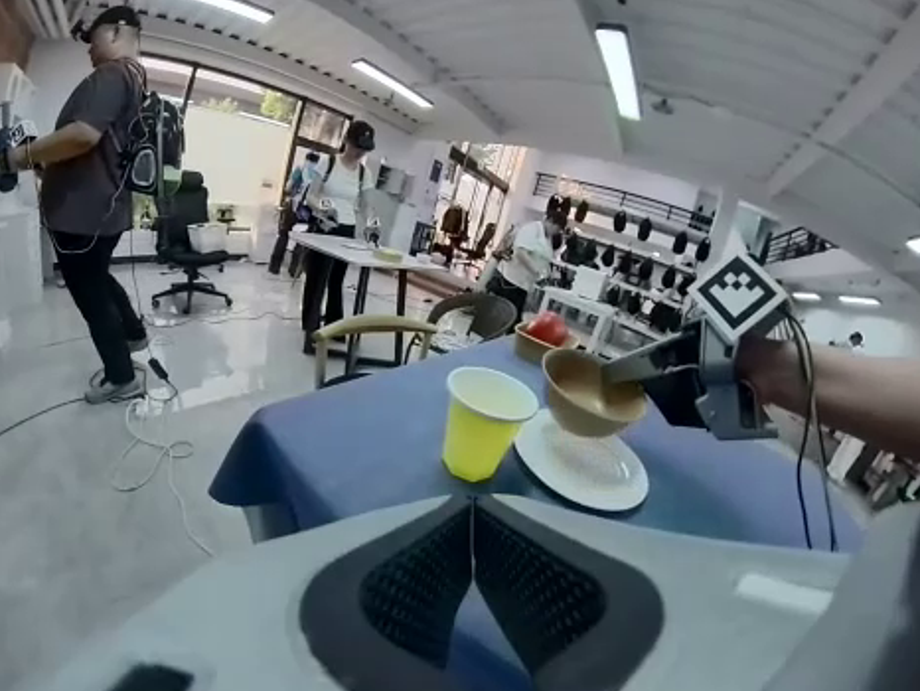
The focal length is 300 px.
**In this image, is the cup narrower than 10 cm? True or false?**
true

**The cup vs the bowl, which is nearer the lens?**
the cup

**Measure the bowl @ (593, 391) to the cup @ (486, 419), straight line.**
~16.6 cm

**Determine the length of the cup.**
~9.3 cm

